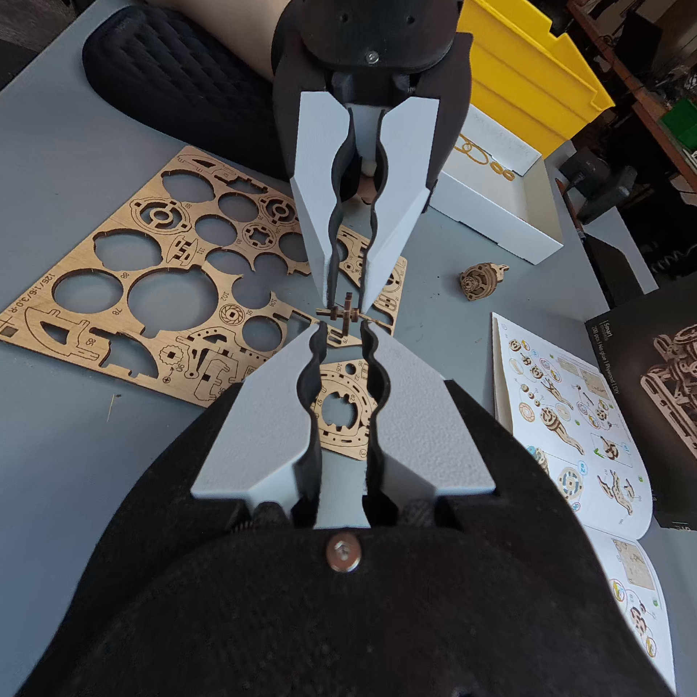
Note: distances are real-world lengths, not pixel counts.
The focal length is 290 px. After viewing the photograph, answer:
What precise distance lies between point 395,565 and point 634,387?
0.34 meters

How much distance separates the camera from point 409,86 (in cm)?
13.7

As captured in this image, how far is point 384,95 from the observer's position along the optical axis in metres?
0.15

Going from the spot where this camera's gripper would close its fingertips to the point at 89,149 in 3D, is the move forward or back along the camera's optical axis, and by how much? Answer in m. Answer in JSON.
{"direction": "forward", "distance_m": 0.024}

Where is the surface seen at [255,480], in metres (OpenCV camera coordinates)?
(-0.021, 0.030, 0.066)

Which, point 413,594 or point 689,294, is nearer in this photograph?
point 413,594

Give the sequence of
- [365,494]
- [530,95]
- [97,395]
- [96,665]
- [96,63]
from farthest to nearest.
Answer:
[530,95] → [96,63] → [365,494] → [97,395] → [96,665]

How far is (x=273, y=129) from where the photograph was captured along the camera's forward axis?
22.2cm

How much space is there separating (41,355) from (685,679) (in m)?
0.43

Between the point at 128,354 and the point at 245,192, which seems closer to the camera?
the point at 128,354

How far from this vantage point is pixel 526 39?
31.3cm

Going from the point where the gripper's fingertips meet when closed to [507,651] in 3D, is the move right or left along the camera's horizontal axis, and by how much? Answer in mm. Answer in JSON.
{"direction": "right", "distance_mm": 23}

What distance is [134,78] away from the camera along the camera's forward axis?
187mm

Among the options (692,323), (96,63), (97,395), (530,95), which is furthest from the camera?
(530,95)

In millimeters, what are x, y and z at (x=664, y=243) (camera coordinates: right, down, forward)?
(1589, -527, 1472)

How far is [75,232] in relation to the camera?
0.15 meters

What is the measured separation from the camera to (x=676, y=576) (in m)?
0.23

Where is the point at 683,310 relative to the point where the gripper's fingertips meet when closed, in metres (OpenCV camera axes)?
(0.292, -0.020, 0.100)

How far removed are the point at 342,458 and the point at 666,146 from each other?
2.16 metres

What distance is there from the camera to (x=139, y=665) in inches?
1.54

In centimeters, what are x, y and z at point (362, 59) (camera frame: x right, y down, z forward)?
(0.7, -13.1, 13.3)

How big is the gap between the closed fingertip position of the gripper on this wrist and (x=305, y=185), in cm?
6.8

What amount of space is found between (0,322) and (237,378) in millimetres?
95

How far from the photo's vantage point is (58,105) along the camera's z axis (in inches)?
7.07

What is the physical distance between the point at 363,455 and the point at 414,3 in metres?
0.22

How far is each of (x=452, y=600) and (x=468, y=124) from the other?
19.54 inches

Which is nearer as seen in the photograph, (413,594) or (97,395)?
(413,594)
